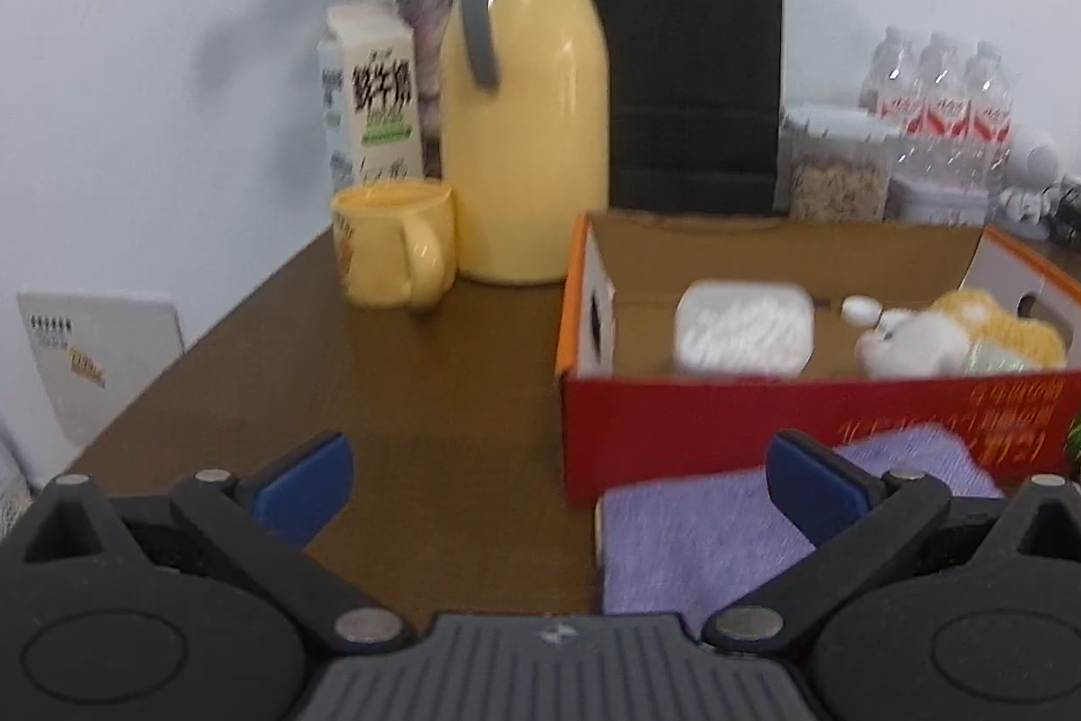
Would a person facing the camera need to reach to their left to get the white-lidded container near (756, 328)?
A: no
B: yes
B
After applying np.flipud to the image, which would appear higher, the yellow mug or the yellow jug?
A: the yellow jug
B: the yellow mug
B
Which of the yellow jug or the yellow mug leaves more empty space between itself and the top of the image?
A: the yellow jug
B: the yellow mug
B
To set a cup down right next to the white-lidded container near (756, 328), which side of the image should it go on, left or right?
A: left
B: right
B
